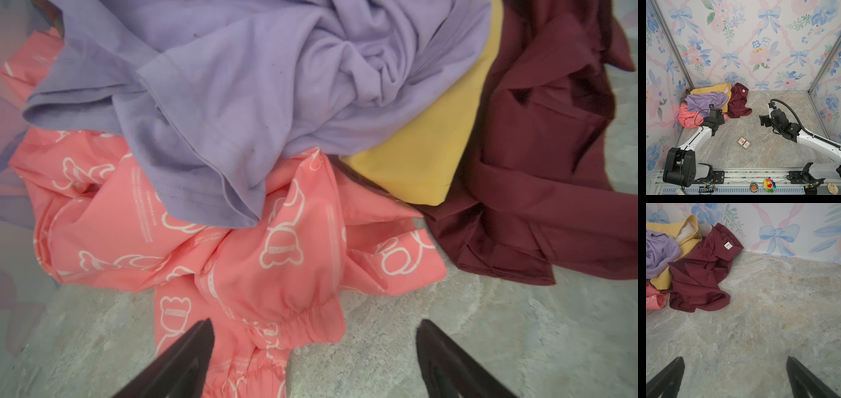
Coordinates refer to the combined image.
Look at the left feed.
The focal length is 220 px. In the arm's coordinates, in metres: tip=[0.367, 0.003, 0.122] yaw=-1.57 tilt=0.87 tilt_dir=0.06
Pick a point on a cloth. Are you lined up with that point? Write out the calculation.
Cloth: pixel (241, 262)
Where the gripper would land if it went straight down: (319, 321)
Error right in the picture ≈ -0.050 m
Error up in the picture ≈ 0.035 m
Picture right, in the arm's axes = (cos(yaw), sin(yaw)) = (cos(-1.57), sin(-1.57)) = (0.001, -1.000)
Picture up, in the arm's axes = (-sin(yaw), cos(yaw)) = (1.000, 0.001)
Move = error right * picture right + error up * picture up = -0.050 * (0.001, -1.000) + 0.035 * (1.000, 0.001) = (0.035, 0.050) m
Target = tip + move = (0.367, 0.003) + (0.035, 0.050) = (0.402, 0.053) m
Distance to move = sqrt(0.035^2 + 0.050^2) = 0.061 m
Lined up (within 0.02 m)? 0.061 >= 0.02, so no
